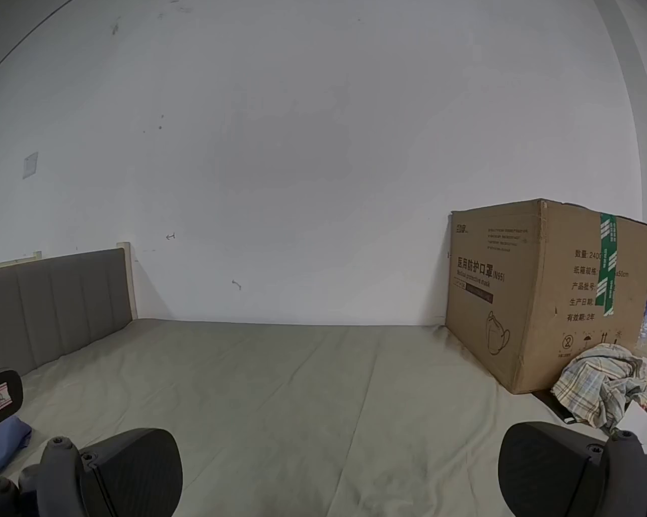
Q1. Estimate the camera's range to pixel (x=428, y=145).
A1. 42.8 inches

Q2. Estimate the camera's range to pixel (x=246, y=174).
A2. 46.0 inches

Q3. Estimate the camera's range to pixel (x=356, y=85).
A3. 42.8 inches

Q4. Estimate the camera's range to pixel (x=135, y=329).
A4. 42.4 inches

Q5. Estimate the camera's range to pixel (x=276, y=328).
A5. 44.5 inches

